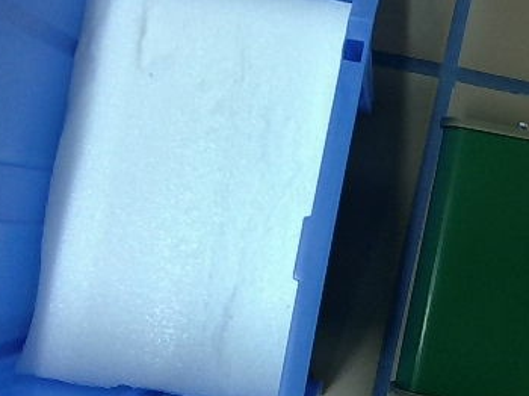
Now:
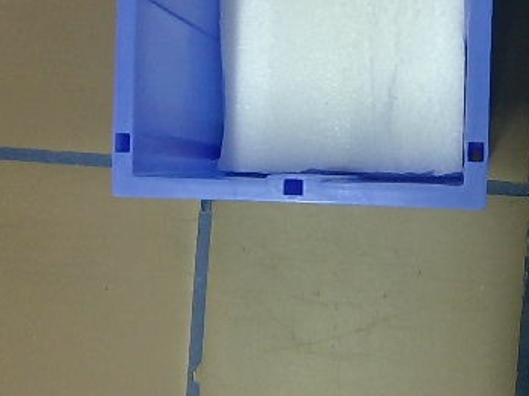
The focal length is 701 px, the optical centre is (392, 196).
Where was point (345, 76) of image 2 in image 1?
[178, 287]
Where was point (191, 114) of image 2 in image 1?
out of view
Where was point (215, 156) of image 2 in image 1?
[17, 352]
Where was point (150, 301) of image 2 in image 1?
out of view
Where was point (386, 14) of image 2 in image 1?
[234, 226]
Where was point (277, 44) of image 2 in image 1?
[107, 240]
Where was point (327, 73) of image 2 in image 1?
[159, 281]
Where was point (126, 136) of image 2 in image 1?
out of view
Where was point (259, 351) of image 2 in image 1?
out of view
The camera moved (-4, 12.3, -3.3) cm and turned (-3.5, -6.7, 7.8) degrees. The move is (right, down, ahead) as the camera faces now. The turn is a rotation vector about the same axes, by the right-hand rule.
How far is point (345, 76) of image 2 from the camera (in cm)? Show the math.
Same point in image 1: (178, 287)
Lens distortion: small
Corrected for the turn = (178, 287) rotated by (3.5, 6.7, -7.8) degrees = (277, 264)
Disparity in y = 264 - 76 = 188 px
Pixels from centre = 264 - 196 = 68 px
Depth = (focal length * move down - pixels from centre * move ahead) / disparity = (701 * 12.3 - 68 * (-3.3)) / 188 = (8622.3 - (-224.4)) / 188 = 8846.7 / 188 = 47.1 cm
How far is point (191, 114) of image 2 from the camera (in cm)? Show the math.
Same point in image 1: out of view, so can't triangulate
Depth ≈ 44.7 cm
